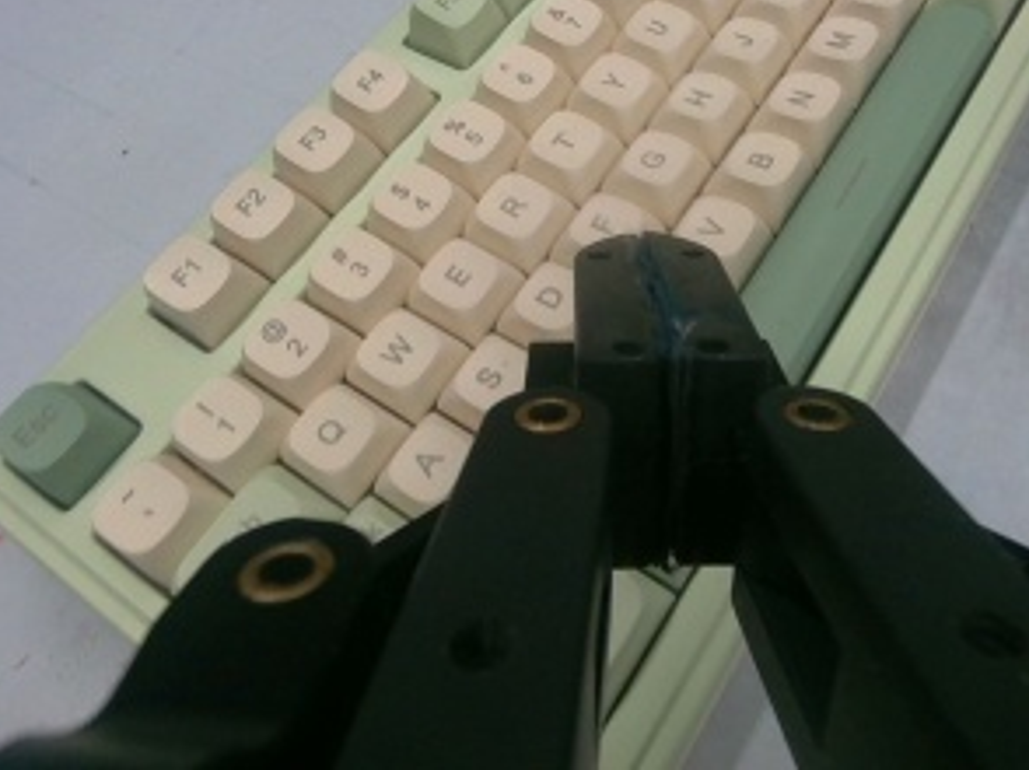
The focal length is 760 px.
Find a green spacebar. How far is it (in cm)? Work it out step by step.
Location: (806, 278)
Edge pixels: (830, 158), (904, 204)
Span in the image = √((904 − 830)² + (204 − 158)²) = 87 px
Actual span ≈ 1.7 cm
Distance = focal length × actual span ÷ span in the image = 760 × 1.7 ÷ 87 = 14.9 cm
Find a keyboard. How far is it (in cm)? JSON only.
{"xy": [740, 89], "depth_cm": 16.3}
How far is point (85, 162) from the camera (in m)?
0.23
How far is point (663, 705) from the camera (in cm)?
11.7
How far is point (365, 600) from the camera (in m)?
0.06
